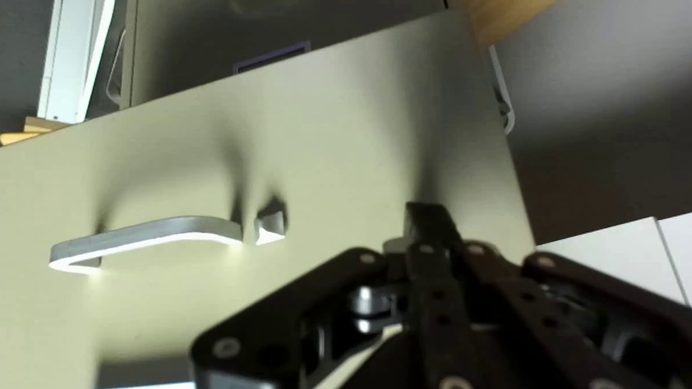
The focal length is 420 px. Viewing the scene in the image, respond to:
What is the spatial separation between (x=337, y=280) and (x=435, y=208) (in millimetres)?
65

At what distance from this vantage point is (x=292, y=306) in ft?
0.321

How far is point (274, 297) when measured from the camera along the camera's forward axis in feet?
0.333

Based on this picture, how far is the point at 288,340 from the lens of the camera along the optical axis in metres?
0.089

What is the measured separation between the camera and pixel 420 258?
12.1 centimetres

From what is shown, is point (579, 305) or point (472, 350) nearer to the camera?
point (472, 350)

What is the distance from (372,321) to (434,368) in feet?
0.170

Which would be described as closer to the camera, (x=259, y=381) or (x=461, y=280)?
(x=259, y=381)

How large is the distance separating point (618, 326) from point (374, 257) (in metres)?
0.062

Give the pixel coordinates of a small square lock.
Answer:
(270, 226)

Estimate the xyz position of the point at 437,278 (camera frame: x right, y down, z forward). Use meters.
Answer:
(0.023, 0.021, 0.105)

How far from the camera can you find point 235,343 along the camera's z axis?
8.6 cm

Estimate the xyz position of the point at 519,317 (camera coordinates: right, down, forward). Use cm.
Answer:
(3.7, 2.6, 9.0)

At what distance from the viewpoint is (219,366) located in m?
0.080

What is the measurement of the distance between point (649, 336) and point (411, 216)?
7.6 cm

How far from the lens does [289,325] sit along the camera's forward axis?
0.092 m

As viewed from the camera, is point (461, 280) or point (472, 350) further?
point (461, 280)

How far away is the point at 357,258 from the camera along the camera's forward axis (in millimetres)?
118
